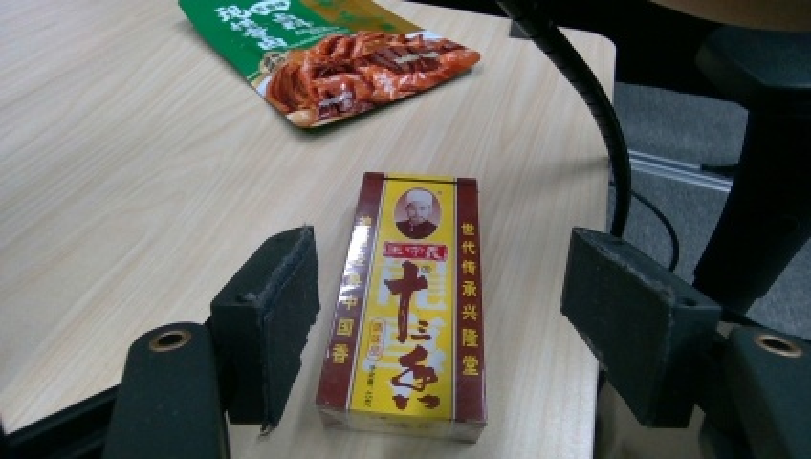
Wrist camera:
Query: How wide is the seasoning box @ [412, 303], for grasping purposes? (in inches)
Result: 2.2
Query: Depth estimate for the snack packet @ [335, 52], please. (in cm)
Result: 32.1
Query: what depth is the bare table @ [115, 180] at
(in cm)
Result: 24.3
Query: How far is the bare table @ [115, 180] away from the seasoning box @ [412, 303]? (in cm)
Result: 19.8
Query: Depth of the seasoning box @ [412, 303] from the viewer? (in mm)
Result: 166
